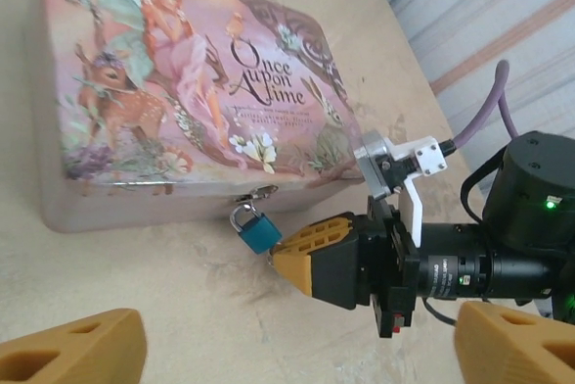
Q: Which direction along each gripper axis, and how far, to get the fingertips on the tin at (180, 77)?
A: 7.5 cm to the left, 2.5 cm up and 18.2 cm forward.
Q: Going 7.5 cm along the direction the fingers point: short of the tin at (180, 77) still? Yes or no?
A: Yes.
